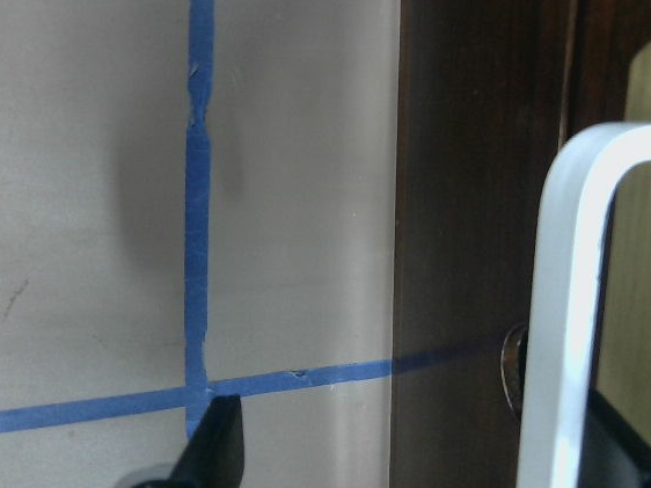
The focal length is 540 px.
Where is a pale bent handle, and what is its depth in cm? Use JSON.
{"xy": [584, 175], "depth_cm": 11.2}
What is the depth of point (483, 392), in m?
0.208
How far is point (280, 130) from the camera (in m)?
0.247
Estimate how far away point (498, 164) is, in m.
0.190
